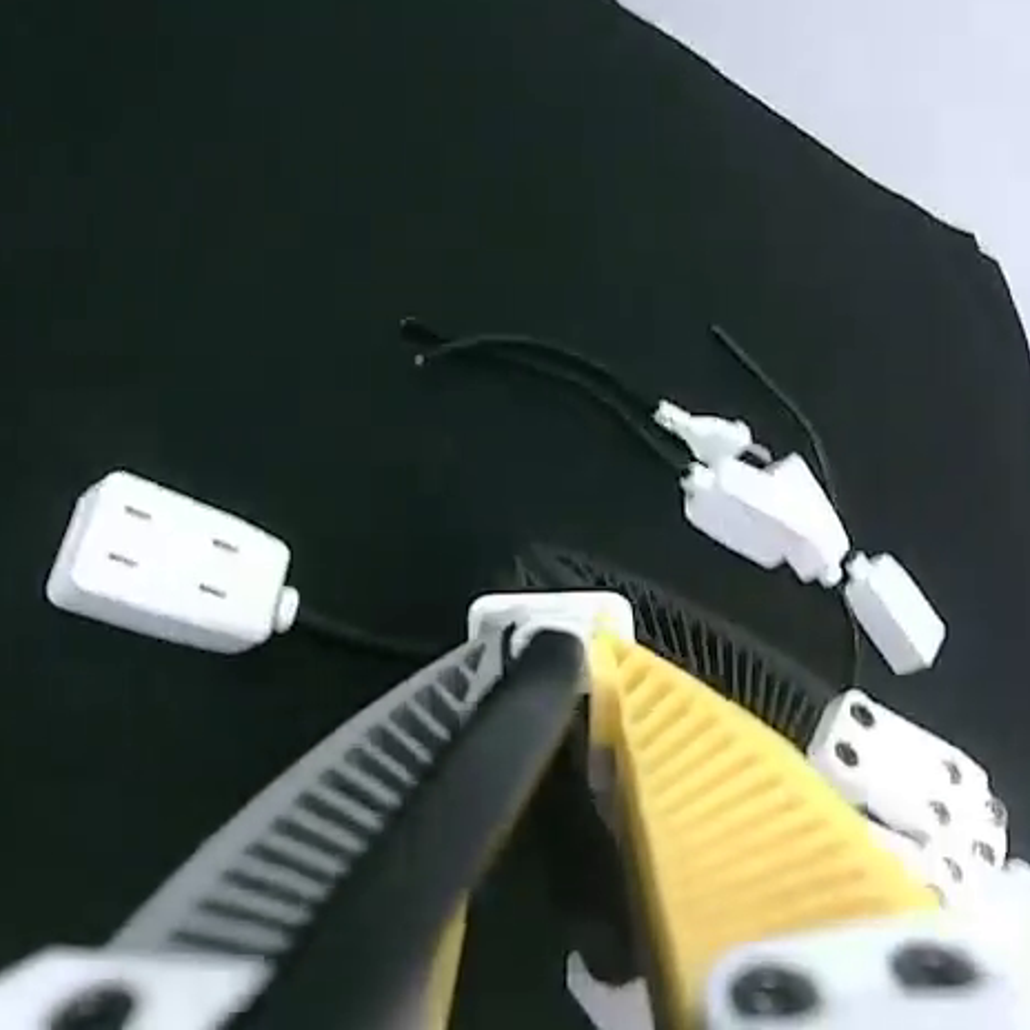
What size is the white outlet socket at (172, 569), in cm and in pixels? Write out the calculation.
Physical size ≈ 5.7 cm
Edge pixels: (67, 531), (293, 613)
Size in pixels = √((293 − 67)² + (613 − 531)²) = 240 px
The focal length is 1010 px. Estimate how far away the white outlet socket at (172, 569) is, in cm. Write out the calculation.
Depth = focal length × physical size ÷ size in pixels = 1010 × 5.7 ÷ 240 = 24.0 cm
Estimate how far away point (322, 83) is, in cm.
36.1
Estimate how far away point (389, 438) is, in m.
0.325
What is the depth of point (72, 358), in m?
0.265
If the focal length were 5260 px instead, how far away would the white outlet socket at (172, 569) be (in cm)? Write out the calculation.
Depth = focal length × physical size ÷ size in pixels = 5260 × 5.7 ÷ 240 = 124.9 cm
